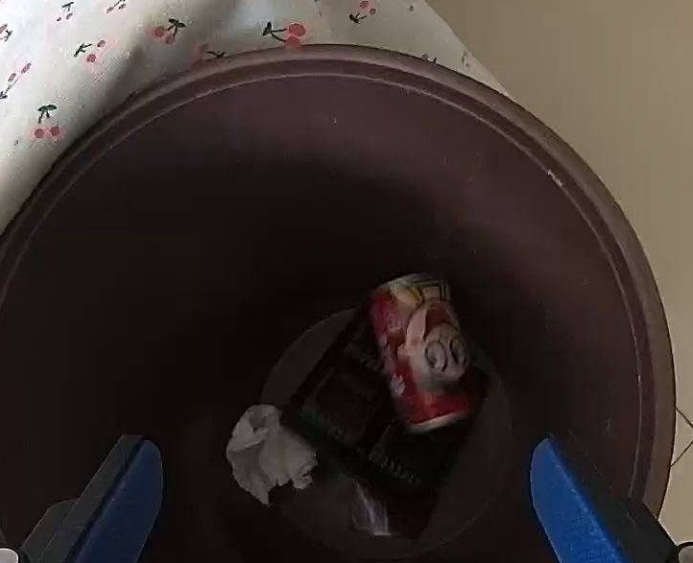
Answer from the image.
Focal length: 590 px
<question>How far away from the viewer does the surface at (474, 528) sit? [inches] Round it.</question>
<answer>13 inches</answer>
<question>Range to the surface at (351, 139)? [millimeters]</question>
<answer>243 millimeters</answer>
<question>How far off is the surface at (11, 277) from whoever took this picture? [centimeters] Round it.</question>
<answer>21 centimeters</answer>
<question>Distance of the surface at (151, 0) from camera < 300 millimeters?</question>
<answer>yes</answer>
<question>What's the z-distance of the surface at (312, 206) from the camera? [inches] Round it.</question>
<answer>12 inches</answer>
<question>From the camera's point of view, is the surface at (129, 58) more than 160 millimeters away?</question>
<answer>yes</answer>
